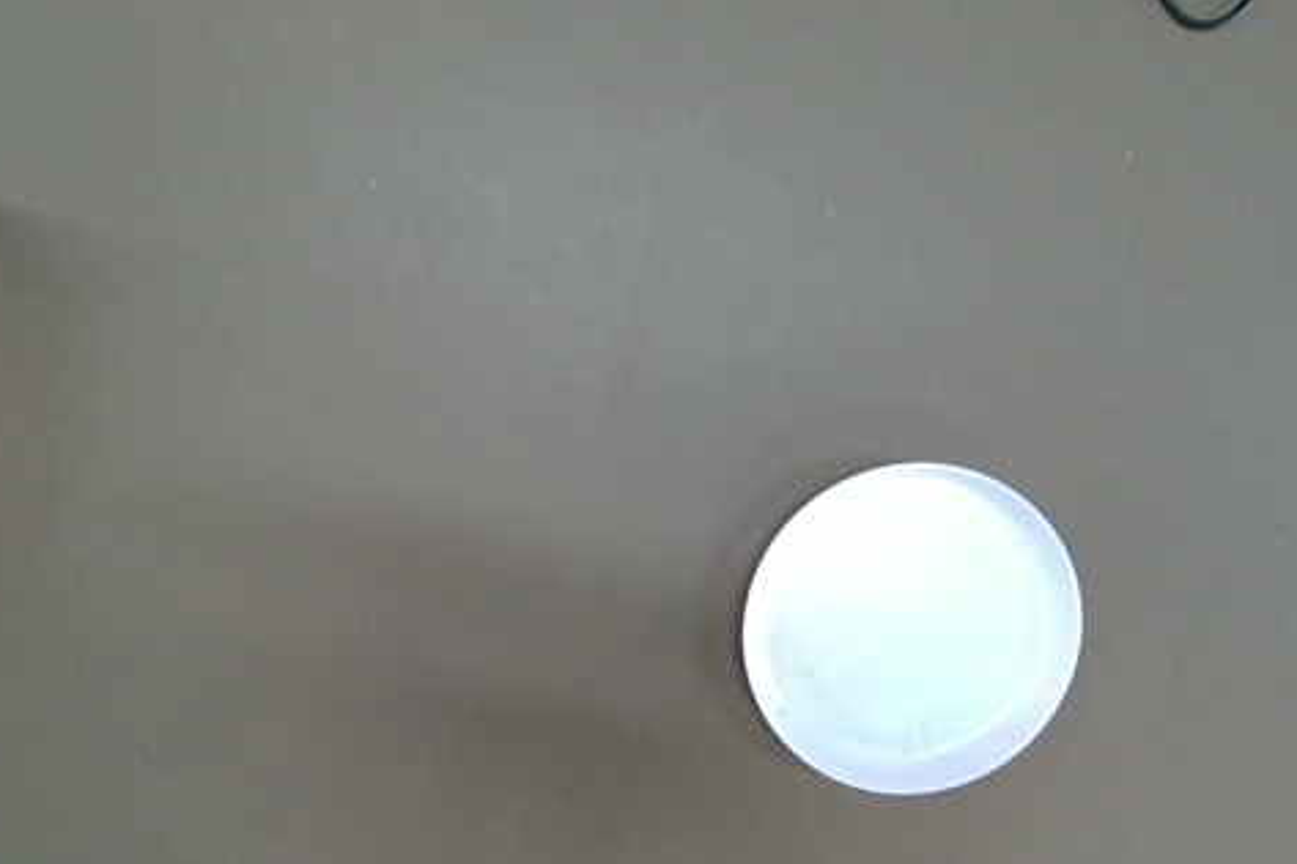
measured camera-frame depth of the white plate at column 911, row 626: 23.3 in.
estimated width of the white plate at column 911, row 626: 7.4 in.
